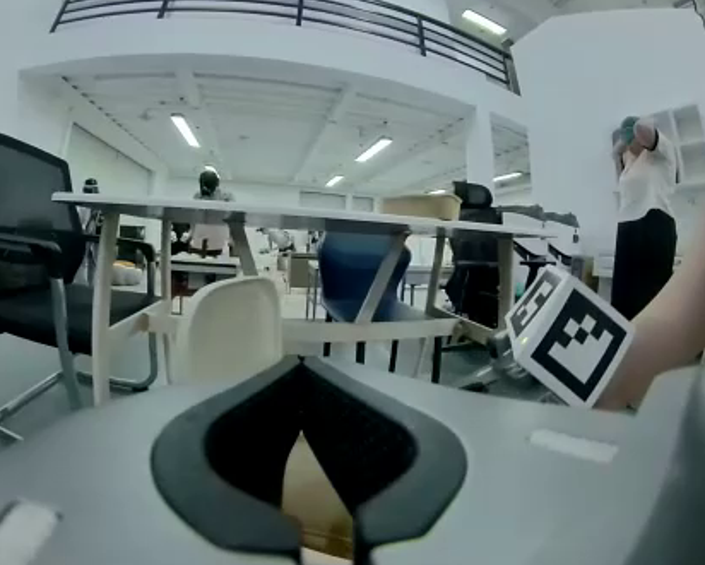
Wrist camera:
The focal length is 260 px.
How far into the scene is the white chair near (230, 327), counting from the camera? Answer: Depth: 0.28 m.
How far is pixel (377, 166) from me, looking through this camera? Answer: Its depth is about 4.65 m.
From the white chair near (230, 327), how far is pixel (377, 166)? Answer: approx 4.95 m
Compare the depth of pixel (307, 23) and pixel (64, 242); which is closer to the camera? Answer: Pixel (64, 242) sits closer.
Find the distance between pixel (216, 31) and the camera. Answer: I'd say 1.41 m.
